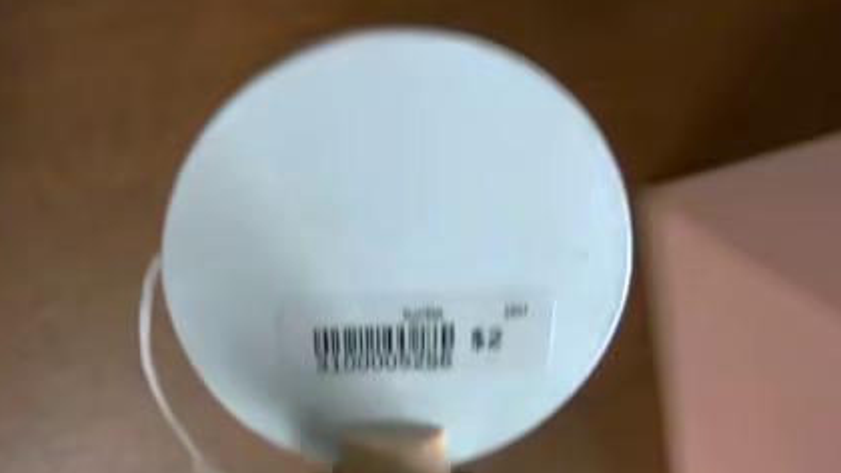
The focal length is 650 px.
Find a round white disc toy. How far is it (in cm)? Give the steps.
Pixel: (397, 217)
Edges: (163, 238), (632, 252)
Apparent size = sqrt((632 - 163)**2 + (252 - 238)**2) = 469 px
Real size ~ 5.4 cm
Depth = focal length * real size / apparent size = 650 * 5.4 / 469 = 7.5 cm
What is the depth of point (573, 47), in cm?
15.4
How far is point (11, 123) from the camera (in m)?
0.149
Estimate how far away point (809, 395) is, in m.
0.122
